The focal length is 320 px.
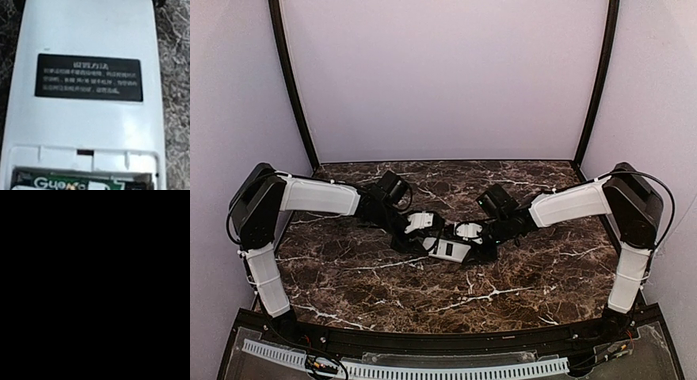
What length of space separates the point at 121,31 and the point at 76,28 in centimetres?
1.7

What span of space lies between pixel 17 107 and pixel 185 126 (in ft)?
0.255

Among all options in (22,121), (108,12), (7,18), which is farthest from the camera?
(7,18)

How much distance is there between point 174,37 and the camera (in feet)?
0.504

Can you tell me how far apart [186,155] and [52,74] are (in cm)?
7.2

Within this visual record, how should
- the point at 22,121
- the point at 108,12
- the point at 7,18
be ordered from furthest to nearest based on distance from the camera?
the point at 7,18 → the point at 108,12 → the point at 22,121

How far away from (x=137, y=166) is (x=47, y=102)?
3.6 cm

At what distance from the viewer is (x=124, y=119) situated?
4.22 inches

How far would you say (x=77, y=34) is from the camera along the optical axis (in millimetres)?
120

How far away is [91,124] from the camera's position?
10.6cm

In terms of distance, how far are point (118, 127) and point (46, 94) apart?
0.027 metres

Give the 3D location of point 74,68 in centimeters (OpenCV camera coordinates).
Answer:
(-0.7, -0.9, 11.4)

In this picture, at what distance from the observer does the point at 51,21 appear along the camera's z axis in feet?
0.398

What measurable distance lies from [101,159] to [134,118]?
0.018 m

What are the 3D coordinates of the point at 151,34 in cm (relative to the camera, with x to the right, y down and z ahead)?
(2.2, -2.4, 12.3)

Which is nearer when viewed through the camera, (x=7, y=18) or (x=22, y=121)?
(x=22, y=121)

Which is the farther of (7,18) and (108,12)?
(7,18)

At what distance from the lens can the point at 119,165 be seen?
0.330 feet

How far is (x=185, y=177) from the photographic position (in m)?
0.139

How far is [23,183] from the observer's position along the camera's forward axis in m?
0.097

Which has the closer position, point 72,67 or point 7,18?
point 72,67

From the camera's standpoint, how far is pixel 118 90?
0.365 feet

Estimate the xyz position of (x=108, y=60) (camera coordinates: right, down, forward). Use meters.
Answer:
(0.005, -0.012, 0.116)
